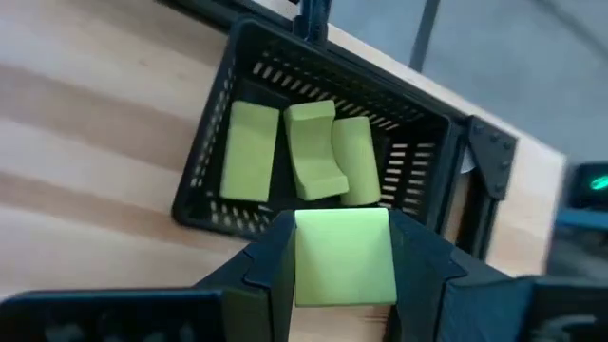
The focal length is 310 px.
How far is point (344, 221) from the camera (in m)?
0.101
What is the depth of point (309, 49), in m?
0.173
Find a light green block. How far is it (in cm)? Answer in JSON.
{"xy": [345, 270], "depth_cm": 9.5}
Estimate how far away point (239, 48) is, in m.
0.167
